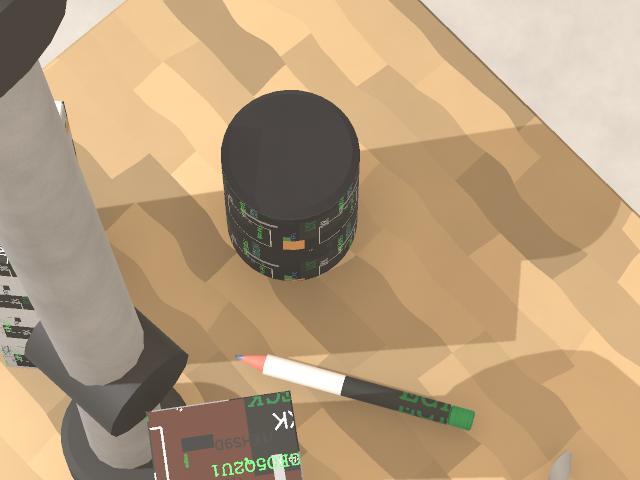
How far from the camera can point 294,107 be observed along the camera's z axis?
4.555 ft

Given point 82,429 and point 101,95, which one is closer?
point 82,429

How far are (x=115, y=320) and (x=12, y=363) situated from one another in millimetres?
294

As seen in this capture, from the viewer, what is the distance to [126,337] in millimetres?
1201

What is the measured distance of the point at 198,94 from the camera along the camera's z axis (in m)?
1.510

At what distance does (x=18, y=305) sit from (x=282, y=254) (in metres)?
0.159

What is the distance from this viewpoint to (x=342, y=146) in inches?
54.36

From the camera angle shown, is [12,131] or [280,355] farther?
[280,355]

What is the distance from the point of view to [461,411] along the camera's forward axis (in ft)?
4.706

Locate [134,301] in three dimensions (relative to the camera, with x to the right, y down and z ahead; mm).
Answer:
(-105, 35, 1468)

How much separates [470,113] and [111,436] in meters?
0.310

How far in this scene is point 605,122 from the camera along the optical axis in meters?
2.521

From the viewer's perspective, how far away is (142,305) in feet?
4.812

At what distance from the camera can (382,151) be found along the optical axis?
1.498 meters

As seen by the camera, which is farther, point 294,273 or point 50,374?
point 294,273

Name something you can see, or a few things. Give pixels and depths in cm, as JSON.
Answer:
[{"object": "can", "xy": [291, 184], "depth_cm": 137.4}]

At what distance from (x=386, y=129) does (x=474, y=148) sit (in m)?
0.052

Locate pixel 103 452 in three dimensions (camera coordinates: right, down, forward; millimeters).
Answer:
(-115, 112, 1378)
